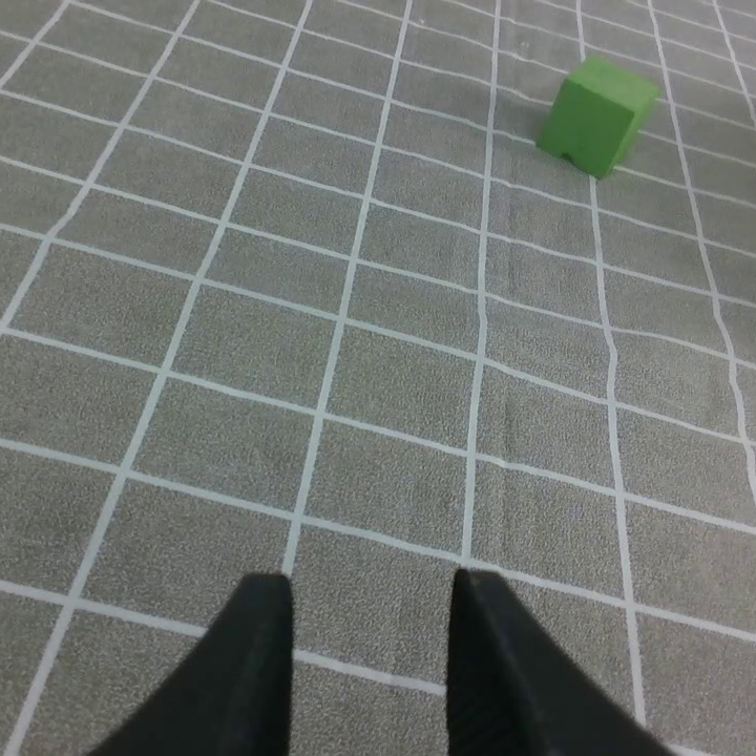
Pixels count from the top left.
The estimated depth of the cube from the camera is 40.6cm.
To fit around the cube, the fingers should spread 3.8cm.
